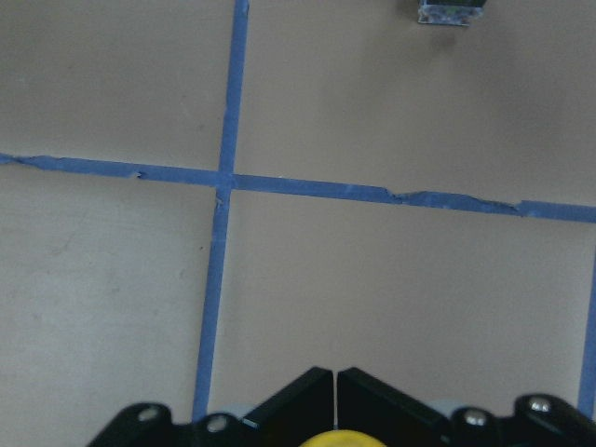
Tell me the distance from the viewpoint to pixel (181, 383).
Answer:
Approx. 28.7 centimetres.
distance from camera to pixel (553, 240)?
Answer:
Approx. 26.5 centimetres.
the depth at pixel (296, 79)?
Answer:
Approx. 27.9 centimetres.
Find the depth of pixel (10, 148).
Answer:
Approx. 29.7 centimetres.
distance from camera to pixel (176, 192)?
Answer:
Approx. 28.7 centimetres.
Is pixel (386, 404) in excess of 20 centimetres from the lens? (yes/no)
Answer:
No.
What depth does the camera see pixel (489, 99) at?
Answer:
Approx. 26.7 centimetres.
